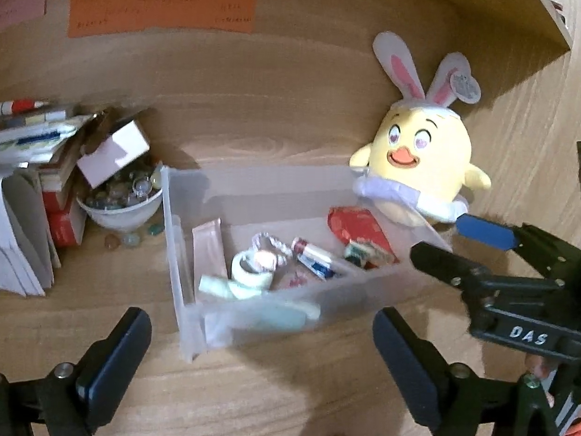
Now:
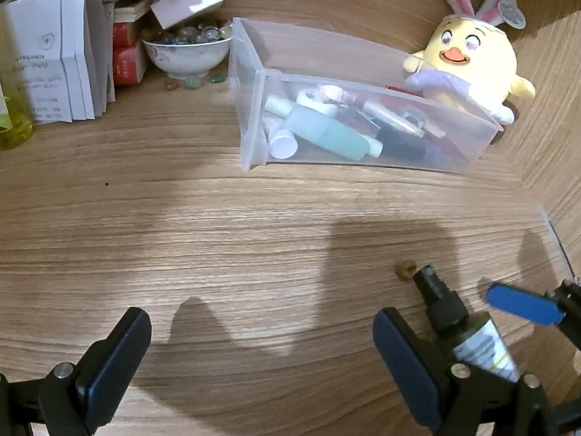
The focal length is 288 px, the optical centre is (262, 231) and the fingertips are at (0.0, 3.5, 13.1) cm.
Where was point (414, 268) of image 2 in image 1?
out of view
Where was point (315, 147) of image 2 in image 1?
[251, 332]
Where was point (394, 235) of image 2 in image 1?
[330, 405]
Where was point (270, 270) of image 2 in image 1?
out of view
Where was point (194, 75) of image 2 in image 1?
[131, 233]
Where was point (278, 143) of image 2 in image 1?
[213, 337]
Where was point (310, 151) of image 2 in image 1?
[247, 335]
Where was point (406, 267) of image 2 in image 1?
out of view
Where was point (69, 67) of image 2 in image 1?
[8, 253]
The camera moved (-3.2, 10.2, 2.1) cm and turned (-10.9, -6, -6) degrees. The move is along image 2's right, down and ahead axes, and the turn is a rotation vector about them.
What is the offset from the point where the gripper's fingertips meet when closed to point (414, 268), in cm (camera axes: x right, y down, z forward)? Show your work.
In image 1: out of view, so can't triangulate
Depth by eye ≈ 16.8 cm
Right of the camera ≈ 10.0 cm
Down from the camera ≈ 2.4 cm
Offset = (right, down, depth) - fingertips = (10.0, 2.4, 16.8) - (0.0, 3.5, 13.1) = (10.0, -1.1, 3.7) cm
Between the fingers? no
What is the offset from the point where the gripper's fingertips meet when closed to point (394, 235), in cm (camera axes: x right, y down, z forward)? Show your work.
In image 1: (330, 405)
Lens distortion: too large to triangulate
Depth by eye ≈ 19.0 cm
Right of the camera ≈ 9.4 cm
Down from the camera ≈ 0.3 cm
Offset = (right, down, depth) - fingertips = (9.4, 0.3, 19.0) - (0.0, 3.5, 13.1) = (9.4, -3.2, 5.9) cm
Between the fingers? no
